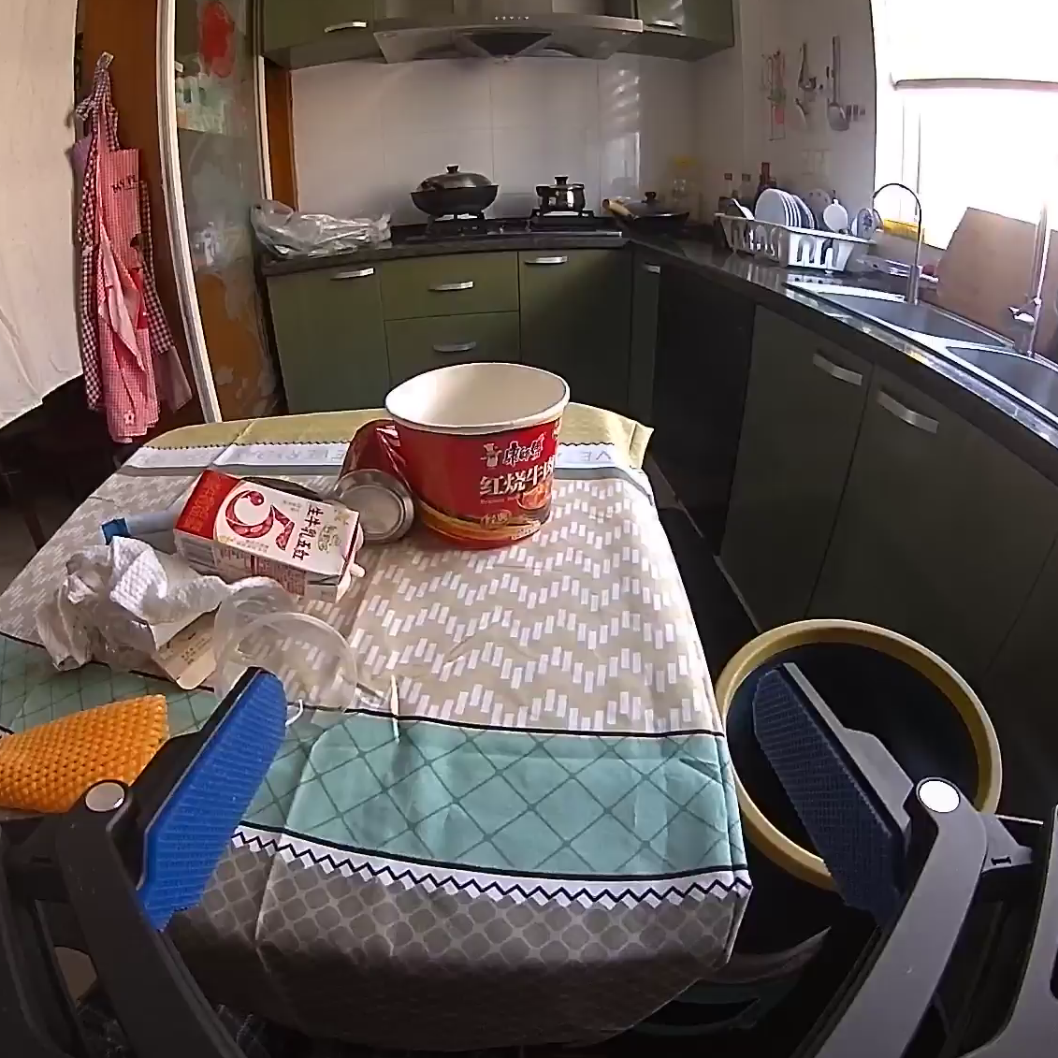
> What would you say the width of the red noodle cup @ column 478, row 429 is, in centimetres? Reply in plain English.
A grasp on the red noodle cup @ column 478, row 429 requires a jaw opening of about 10.7 centimetres.
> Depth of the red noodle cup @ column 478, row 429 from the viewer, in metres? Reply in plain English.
The range from the camera to the red noodle cup @ column 478, row 429 is 0.355 metres.
